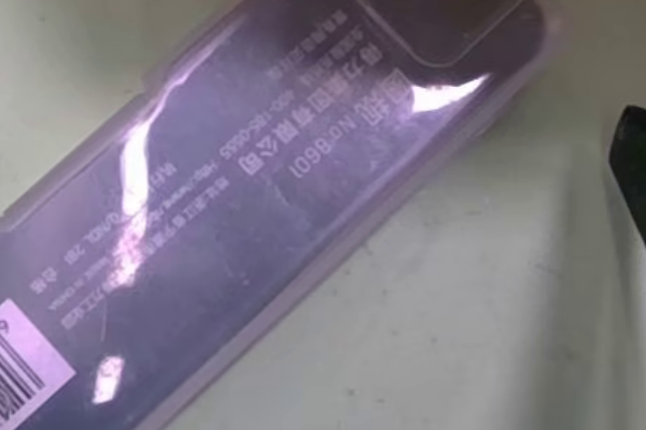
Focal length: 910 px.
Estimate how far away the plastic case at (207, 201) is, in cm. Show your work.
Real size ≈ 3.4 cm
Opposite edges: (124, 111), (297, 298)
Size in the image = √((297 − 124)² + (298 − 111)²) = 255 px
Distance = focal length × real size ÷ size in the image = 910 × 3.4 ÷ 255 = 12.1 cm
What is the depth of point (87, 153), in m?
0.122
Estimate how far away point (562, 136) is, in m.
0.135
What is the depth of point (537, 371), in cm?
12.8
